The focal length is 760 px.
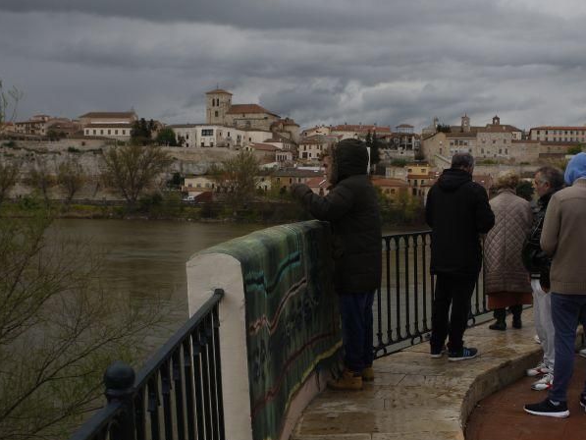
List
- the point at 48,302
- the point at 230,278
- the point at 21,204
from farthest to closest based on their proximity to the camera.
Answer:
the point at 48,302 > the point at 21,204 > the point at 230,278

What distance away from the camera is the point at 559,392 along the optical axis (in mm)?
4281

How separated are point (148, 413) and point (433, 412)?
2228 millimetres

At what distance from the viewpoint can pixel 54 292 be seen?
12.2 m

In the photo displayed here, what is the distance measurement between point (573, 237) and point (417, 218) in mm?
48733

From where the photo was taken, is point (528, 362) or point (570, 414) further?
point (528, 362)

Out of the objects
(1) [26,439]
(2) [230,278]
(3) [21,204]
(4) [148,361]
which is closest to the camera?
(4) [148,361]

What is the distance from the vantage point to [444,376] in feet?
15.2

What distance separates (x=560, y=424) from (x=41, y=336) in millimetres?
15661

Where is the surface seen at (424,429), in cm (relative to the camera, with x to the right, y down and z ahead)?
(65, 104, 369)

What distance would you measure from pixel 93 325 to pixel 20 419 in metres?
2.96

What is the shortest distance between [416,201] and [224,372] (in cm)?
6101

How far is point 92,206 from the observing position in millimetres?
64213

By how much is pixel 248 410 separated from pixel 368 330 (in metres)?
1.77

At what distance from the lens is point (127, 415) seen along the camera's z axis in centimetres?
161

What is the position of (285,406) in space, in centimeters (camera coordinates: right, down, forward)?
(-4, 87, 354)

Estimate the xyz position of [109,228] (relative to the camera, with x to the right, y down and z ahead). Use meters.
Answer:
(-11.88, 0.55, 50.05)

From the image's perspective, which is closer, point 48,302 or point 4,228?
point 4,228

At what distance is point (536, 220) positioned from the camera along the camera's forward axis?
494 cm

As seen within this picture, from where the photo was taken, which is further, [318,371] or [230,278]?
[318,371]

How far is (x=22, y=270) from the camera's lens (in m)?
12.3

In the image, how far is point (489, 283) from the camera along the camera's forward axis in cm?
546

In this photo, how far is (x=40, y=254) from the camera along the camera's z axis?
1342 centimetres
